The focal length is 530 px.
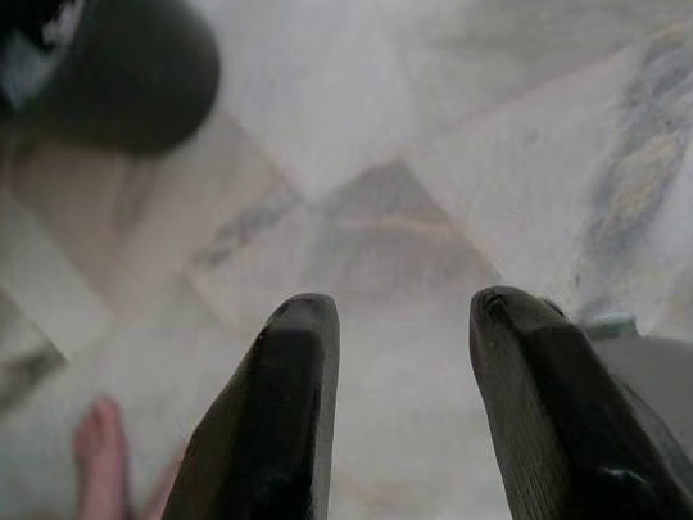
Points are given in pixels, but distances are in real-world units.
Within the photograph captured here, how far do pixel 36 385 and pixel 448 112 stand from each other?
0.757 meters

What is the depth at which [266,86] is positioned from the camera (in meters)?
0.706

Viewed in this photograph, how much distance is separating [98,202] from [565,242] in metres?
0.682

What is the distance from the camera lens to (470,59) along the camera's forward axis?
0.641 metres

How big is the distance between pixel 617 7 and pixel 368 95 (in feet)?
1.018

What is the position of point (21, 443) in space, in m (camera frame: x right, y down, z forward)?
(-0.526, 0.298, 0.848)

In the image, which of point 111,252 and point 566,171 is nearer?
point 566,171

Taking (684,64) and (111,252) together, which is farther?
(111,252)

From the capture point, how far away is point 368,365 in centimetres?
67.5

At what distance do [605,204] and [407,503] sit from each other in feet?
1.487

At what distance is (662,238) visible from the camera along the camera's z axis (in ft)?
1.924

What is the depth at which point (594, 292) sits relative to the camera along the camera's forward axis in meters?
0.604

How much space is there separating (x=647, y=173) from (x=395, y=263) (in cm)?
31.5

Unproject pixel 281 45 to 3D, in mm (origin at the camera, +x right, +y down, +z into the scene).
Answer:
(-86, -286, 699)

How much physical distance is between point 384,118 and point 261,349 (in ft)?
2.062

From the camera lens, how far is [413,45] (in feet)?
2.158

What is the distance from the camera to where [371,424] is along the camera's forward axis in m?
0.677

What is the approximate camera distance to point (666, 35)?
584 millimetres

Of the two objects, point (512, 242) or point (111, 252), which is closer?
point (512, 242)

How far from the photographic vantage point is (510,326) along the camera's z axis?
0.077m

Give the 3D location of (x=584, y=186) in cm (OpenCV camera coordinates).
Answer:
(28.4, -8.7, 60.8)
